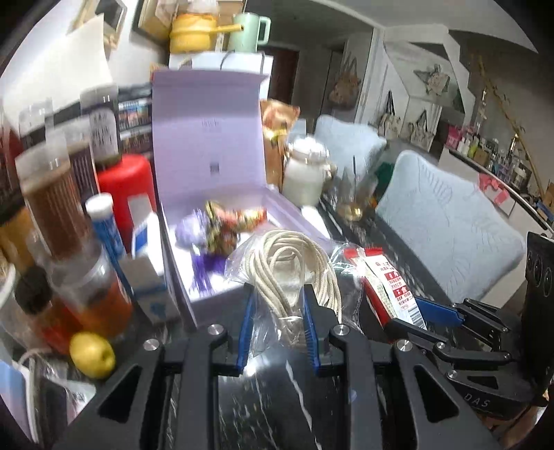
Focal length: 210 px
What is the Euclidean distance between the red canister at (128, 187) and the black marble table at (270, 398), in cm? Roughly 30.2 cm in a straight line.
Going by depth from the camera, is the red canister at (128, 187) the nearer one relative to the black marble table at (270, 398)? No.
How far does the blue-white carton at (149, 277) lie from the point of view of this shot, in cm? About 17.8 cm from the camera.
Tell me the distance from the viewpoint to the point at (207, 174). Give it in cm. It's roughly 37.2 cm from the lens.
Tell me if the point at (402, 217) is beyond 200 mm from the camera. Yes.
